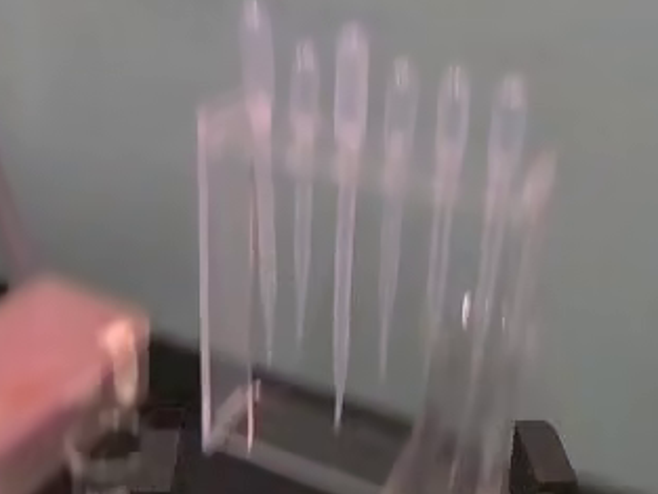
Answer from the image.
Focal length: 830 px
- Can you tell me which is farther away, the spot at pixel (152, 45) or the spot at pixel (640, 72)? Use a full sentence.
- Of the spot at pixel (152, 45) and the spot at pixel (640, 72), the more distant from the viewpoint is the spot at pixel (152, 45).
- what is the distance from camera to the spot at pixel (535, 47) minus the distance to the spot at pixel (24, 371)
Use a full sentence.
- The camera's distance to the spot at pixel (535, 47) is greater than its distance to the spot at pixel (24, 371) by 191mm.
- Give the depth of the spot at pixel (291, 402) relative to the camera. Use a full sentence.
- The estimated depth of the spot at pixel (291, 402) from the camera is 487mm.
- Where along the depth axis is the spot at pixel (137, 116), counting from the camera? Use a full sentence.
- From the viewpoint of this photo, the spot at pixel (137, 116) is 821mm away.
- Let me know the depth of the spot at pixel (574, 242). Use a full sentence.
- From the viewpoint of this photo, the spot at pixel (574, 242) is 663mm away.
